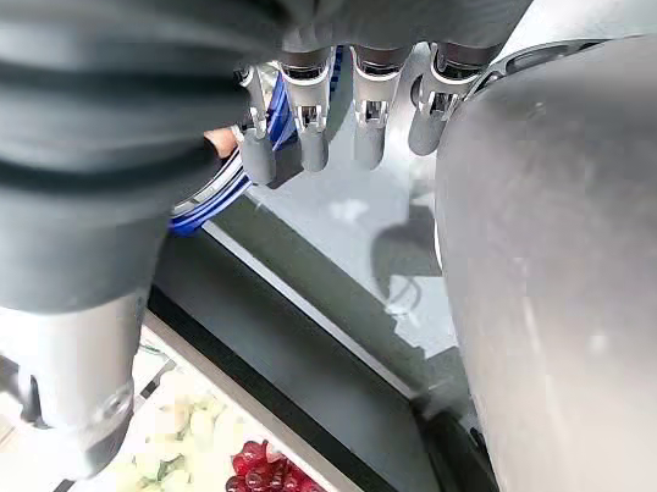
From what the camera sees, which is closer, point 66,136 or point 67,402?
point 66,136

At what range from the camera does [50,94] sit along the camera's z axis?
2.50 inches

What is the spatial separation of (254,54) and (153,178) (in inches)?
1.19

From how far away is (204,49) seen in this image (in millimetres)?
71

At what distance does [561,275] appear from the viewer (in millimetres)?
90

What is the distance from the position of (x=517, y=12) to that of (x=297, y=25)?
0.051 metres

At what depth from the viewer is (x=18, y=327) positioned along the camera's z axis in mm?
80

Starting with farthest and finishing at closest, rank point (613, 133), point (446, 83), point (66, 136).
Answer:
point (446, 83) → point (613, 133) → point (66, 136)

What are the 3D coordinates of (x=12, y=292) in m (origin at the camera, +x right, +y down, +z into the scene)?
(-0.059, 0.009, 0.073)

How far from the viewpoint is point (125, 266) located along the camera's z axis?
0.268 ft

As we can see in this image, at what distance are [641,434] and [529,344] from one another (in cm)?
2.8

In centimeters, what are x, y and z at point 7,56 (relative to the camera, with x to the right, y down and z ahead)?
(-5.0, -2.9, 6.1)

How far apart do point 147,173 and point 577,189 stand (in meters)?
0.098

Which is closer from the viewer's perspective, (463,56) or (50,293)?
(50,293)

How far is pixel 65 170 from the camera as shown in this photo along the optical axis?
0.070m

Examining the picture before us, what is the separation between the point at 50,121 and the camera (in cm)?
6.4

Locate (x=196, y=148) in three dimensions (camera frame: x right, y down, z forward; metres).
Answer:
(-0.025, -0.019, 0.075)

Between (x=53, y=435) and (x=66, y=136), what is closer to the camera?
(x=66, y=136)

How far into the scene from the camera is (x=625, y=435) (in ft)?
0.235

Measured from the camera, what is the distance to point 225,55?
0.234 ft

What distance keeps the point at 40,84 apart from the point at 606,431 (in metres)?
0.119

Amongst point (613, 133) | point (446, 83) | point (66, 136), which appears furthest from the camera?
point (446, 83)
